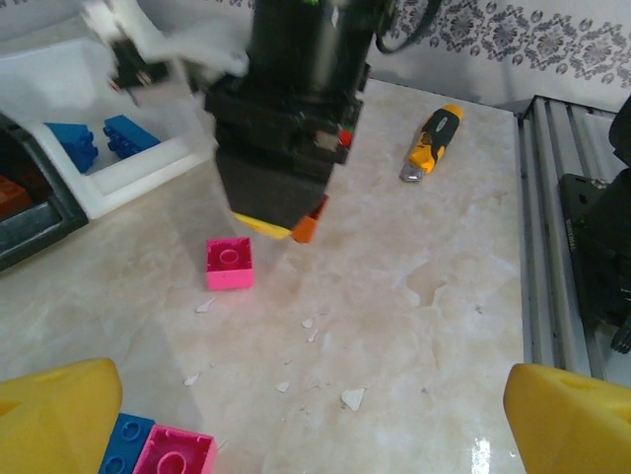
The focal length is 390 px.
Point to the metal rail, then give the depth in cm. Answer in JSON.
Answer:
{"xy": [554, 217], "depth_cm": 36.5}

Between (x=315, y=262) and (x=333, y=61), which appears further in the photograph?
(x=315, y=262)

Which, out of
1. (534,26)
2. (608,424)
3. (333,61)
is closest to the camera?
(608,424)

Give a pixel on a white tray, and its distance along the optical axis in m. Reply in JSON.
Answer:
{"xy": [128, 183], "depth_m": 0.299}

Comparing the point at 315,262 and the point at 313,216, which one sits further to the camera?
the point at 315,262

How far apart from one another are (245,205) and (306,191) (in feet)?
0.121

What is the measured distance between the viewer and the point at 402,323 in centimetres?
27.1

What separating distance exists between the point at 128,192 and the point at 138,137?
2.82 inches

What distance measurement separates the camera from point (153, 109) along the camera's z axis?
1.176 feet

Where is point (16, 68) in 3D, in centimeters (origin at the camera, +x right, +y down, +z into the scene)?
(-26.1, -15.3, 34.2)

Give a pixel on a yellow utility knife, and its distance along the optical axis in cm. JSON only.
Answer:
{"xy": [432, 140], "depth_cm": 41.2}

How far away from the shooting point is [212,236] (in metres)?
0.315

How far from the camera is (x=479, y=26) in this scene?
52.9 cm

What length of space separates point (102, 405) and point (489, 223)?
13.57 inches

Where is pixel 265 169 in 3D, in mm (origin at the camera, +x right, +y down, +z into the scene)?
(-21, -35, 191)

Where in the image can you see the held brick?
(309, 229)

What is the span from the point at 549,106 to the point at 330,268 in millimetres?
457

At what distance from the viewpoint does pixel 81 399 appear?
79mm

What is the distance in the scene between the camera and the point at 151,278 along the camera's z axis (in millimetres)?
280

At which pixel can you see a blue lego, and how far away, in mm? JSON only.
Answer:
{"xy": [126, 444], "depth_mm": 185}

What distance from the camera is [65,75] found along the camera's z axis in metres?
0.375

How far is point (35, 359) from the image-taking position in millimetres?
231

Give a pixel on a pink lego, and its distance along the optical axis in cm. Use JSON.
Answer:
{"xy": [174, 456], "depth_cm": 18.3}
